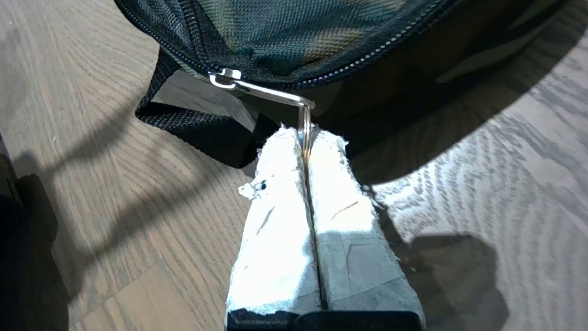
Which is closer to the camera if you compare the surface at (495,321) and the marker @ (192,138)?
Marker not found
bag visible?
Yes
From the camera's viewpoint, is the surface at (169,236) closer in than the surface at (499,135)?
No
